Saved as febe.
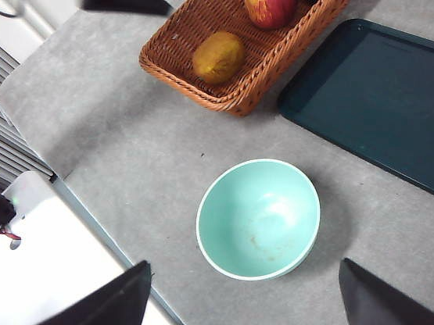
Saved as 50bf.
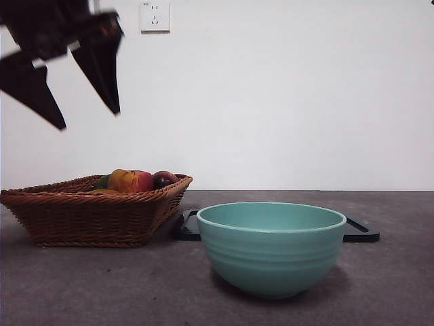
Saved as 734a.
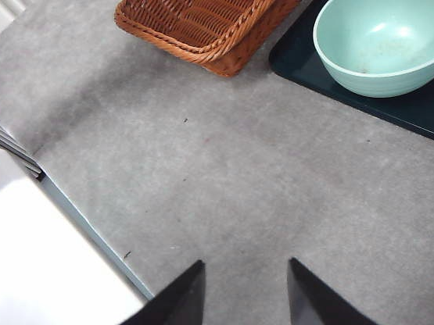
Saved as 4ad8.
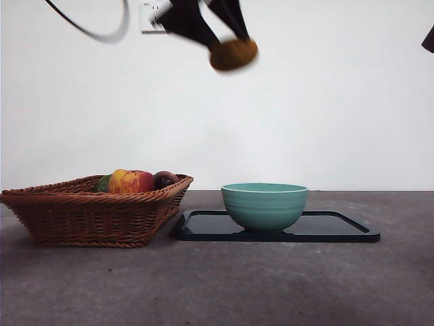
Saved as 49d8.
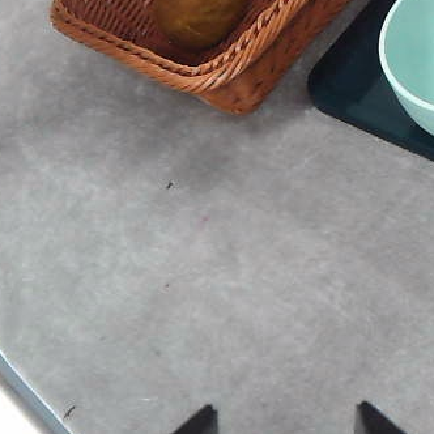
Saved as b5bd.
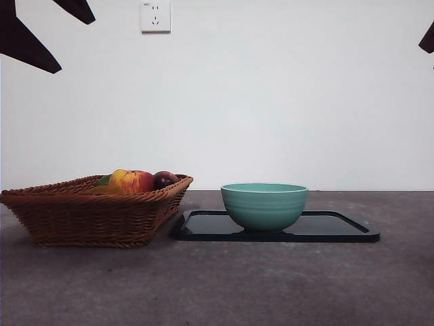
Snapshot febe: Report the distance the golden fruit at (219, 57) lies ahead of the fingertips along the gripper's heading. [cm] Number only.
36.9
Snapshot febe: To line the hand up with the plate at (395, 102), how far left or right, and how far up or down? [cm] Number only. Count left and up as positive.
[-16.4, 1.8]
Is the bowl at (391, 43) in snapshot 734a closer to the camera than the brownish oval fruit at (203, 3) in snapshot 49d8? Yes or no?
Yes.
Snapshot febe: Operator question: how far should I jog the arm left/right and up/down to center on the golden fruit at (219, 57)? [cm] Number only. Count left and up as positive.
[3.2, 6.3]
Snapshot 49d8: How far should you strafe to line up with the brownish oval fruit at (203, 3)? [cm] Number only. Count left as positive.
5.4
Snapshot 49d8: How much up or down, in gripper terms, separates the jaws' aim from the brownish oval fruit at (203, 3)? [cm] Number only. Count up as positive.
10.3
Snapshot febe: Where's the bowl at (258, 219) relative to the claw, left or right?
right
